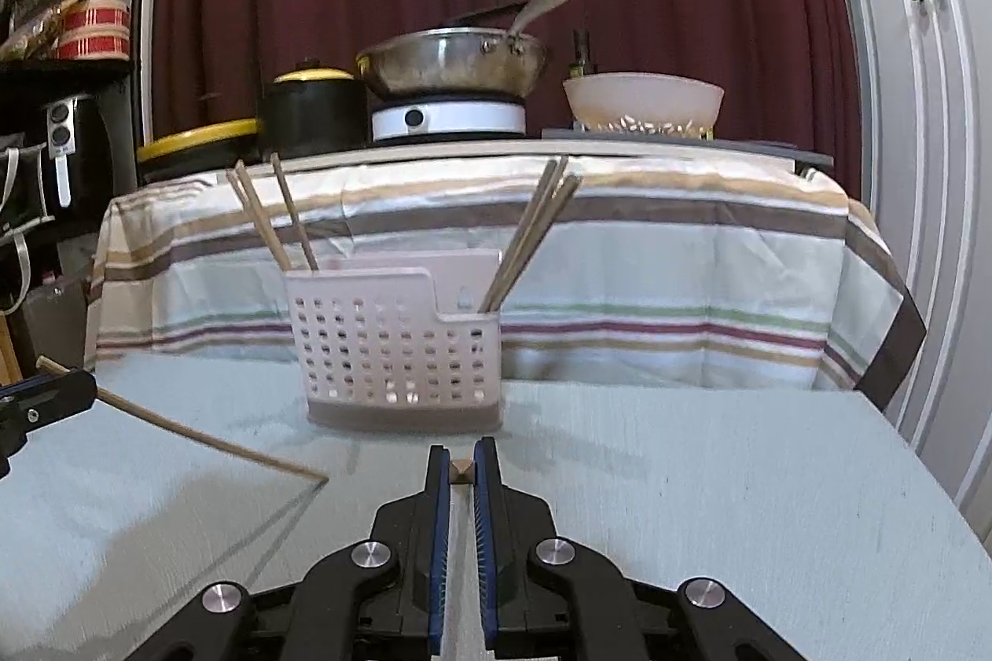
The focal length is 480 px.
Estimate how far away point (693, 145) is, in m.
0.530
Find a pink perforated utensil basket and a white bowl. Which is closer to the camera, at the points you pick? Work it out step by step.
Pink perforated utensil basket: pixel (391, 334), depth: about 39.4 cm
White bowl: pixel (657, 104), depth: about 52.1 cm
Comparison: 39.4 < 52.1
Closer: pink perforated utensil basket
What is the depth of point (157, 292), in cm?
73.4
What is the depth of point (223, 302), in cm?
70.0
